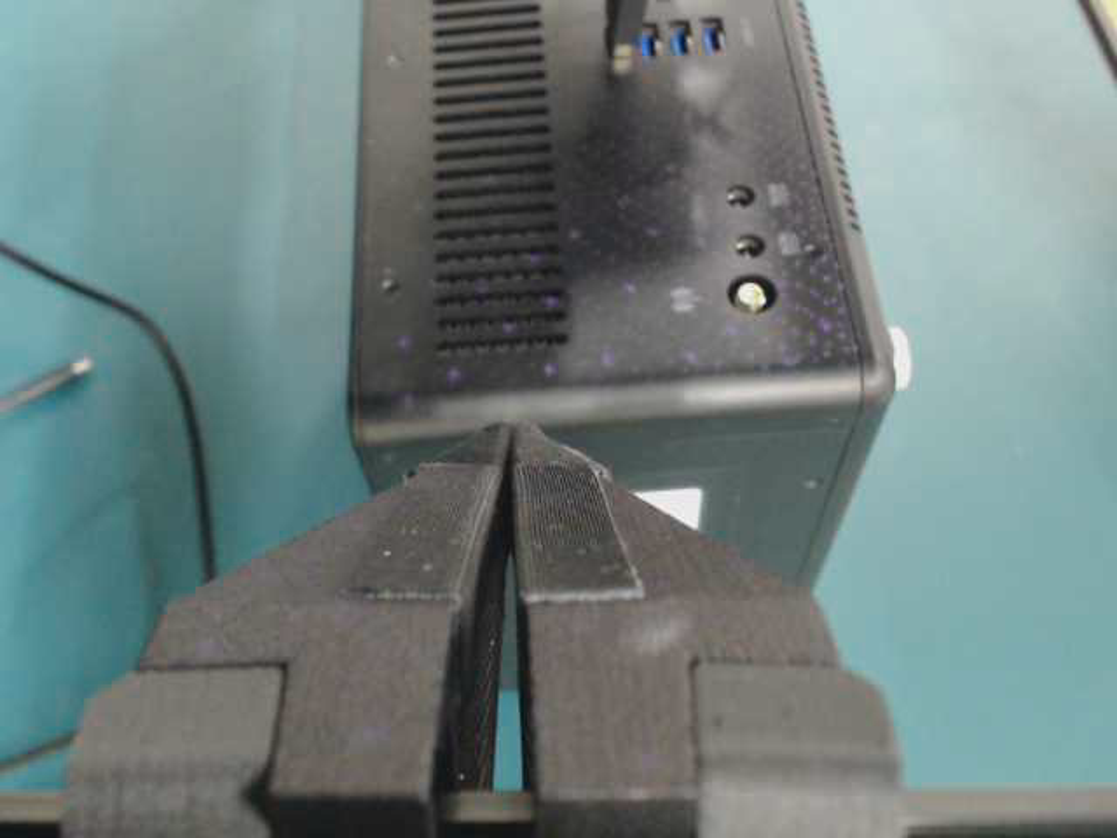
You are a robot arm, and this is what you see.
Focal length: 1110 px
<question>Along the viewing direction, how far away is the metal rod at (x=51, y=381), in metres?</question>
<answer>Estimated at 0.467 meters.</answer>
